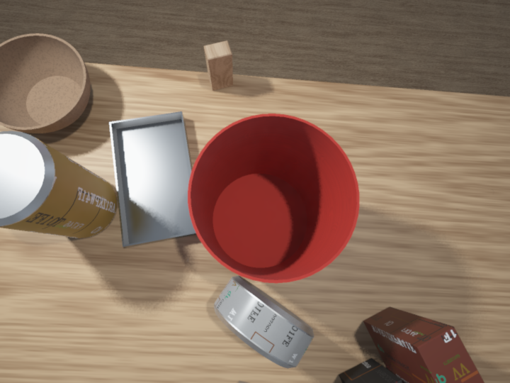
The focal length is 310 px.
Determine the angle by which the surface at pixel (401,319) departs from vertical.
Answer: Around 0°
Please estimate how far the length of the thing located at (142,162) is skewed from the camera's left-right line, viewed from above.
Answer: Around 79°
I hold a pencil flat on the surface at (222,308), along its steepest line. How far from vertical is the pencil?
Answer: Around 32°
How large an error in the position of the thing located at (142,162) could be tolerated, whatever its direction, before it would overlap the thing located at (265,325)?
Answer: Around 5.6 cm
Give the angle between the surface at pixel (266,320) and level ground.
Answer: Around 7°
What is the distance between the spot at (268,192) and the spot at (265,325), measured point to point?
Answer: Around 14.1 cm
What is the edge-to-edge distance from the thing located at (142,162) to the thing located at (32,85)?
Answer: Around 2.7 cm
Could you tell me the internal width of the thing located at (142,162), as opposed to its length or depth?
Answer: Around 7.3 cm
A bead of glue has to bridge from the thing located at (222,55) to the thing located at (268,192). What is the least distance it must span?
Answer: Around 10.4 cm
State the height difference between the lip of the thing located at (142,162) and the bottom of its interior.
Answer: Around 1.5 cm
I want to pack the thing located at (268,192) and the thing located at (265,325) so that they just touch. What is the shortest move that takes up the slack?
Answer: Around 0.6 cm
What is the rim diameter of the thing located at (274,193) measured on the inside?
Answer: Around 10.5 cm
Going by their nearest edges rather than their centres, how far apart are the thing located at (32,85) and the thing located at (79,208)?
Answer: Around 4.0 cm
